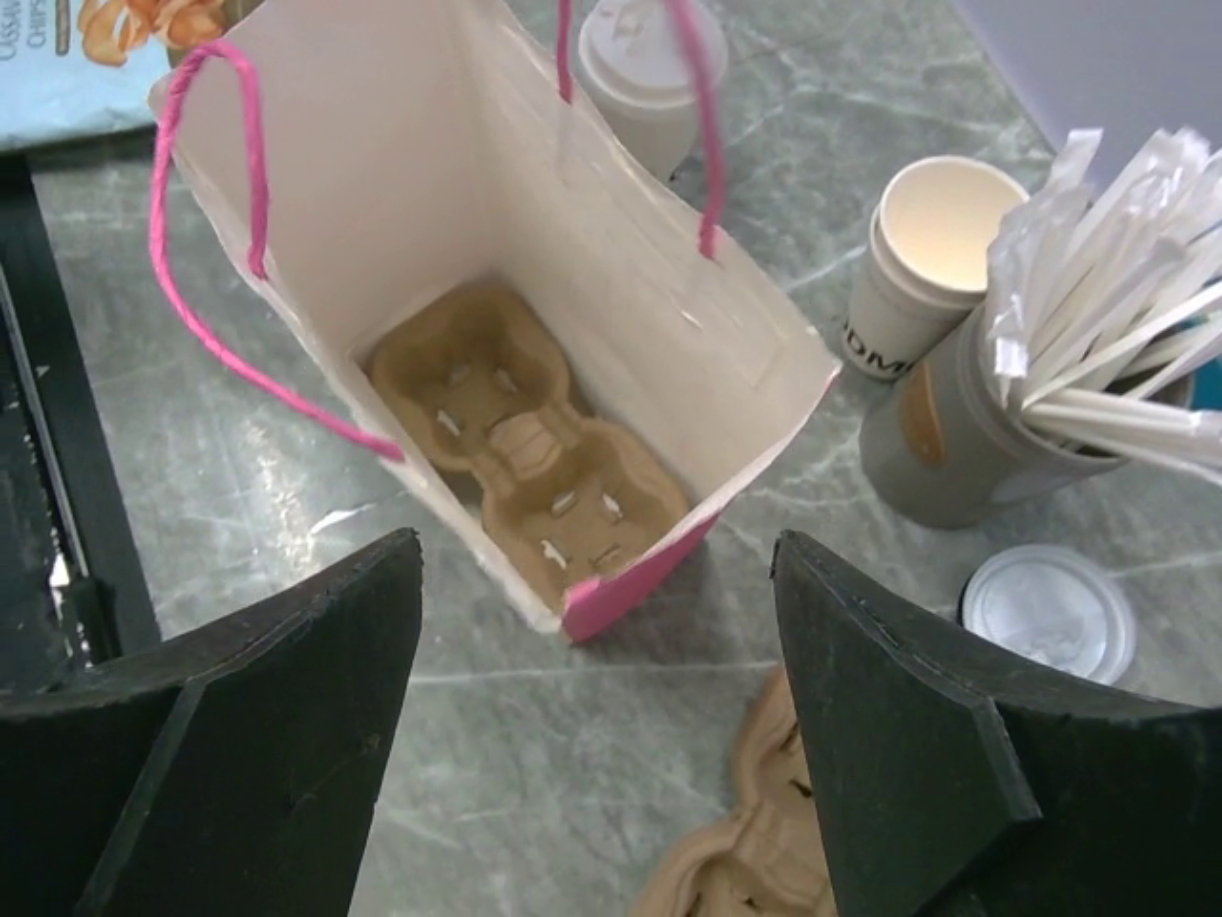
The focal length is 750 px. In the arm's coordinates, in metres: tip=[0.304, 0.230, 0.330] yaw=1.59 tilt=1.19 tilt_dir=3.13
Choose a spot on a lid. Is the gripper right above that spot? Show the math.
Lid: at (1041, 602)
Spot straight below the gripper: (582, 648)
Gap right in the image: about 0.280 m
Gap up in the image: about 0.029 m
Image right, in the arm's axes = (cos(yaw), sin(yaw)) = (cos(1.59), sin(1.59)) = (-0.019, 1.000)
Image up, in the arm's axes = (-sin(yaw), cos(yaw)) = (-1.000, -0.019)
Move = gap right * image right + gap up * image up = 0.280 * (-0.019, 1.000) + 0.029 * (-1.000, -0.019) = (-0.034, 0.279) m
Goal = tip + move = (0.304, 0.230) + (-0.034, 0.279) = (0.270, 0.509) m
Distance to move = sqrt((-0.034)^2 + 0.279^2) = 0.281 m
Lined up (within 0.02 m)? 0.281 >= 0.02, so no
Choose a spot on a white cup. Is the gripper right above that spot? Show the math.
White cup: at (923, 272)
Spot straight below the gripper: (582, 648)
Gap right in the image: about 0.173 m
Gap up in the image: about 0.185 m
Image right, in the arm's axes = (cos(yaw), sin(yaw)) = (cos(1.59), sin(1.59)) = (-0.019, 1.000)
Image up, in the arm's axes = (-sin(yaw), cos(yaw)) = (-1.000, -0.019)
Move = gap right * image right + gap up * image up = 0.173 * (-0.019, 1.000) + 0.185 * (-1.000, -0.019) = (-0.188, 0.169) m
Goal = tip + move = (0.304, 0.230) + (-0.188, 0.169) = (0.116, 0.399) m
Distance to move = sqrt((-0.188)^2 + 0.169^2) = 0.253 m
Lined up (within 0.02 m)? 0.253 >= 0.02, so no
